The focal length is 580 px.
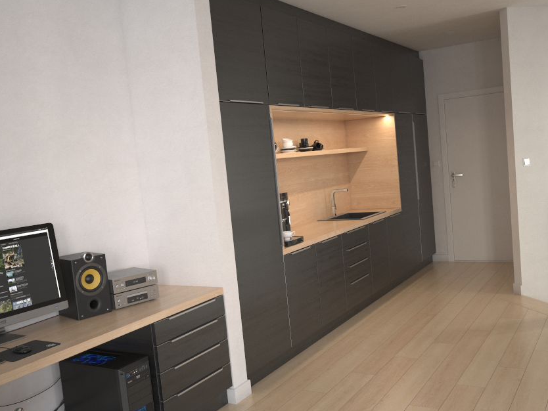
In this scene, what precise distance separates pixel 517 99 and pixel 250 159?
293cm

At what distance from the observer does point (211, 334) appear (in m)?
3.50

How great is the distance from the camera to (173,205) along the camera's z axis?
3750mm

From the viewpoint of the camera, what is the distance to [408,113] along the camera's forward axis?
679 centimetres

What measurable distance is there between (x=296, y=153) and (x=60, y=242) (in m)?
2.41

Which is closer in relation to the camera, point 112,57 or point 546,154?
point 112,57

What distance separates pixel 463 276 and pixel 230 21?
419 centimetres

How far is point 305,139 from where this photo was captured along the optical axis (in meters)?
5.48

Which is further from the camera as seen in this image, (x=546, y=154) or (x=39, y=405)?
(x=546, y=154)

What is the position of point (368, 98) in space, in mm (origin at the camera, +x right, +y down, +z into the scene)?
(932, -1054, 5752)

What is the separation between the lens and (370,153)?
657 centimetres

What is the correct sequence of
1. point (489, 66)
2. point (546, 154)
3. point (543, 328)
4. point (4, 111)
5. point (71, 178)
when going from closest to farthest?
1. point (4, 111)
2. point (71, 178)
3. point (543, 328)
4. point (546, 154)
5. point (489, 66)

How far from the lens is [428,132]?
24.4ft

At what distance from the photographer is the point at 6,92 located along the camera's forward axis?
10.1 feet

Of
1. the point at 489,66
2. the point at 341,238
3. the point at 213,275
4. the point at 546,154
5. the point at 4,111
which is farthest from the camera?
the point at 489,66

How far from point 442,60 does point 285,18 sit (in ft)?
11.5

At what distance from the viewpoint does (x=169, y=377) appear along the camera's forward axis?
317 cm

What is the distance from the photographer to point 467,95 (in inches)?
280

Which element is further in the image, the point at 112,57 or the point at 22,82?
the point at 112,57

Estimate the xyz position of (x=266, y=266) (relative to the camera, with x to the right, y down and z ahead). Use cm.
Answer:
(-5, 43, 405)

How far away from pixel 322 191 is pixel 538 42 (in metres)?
2.50

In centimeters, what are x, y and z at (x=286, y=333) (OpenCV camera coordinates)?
(9, 94, 424)

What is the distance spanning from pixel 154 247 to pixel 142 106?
924 millimetres
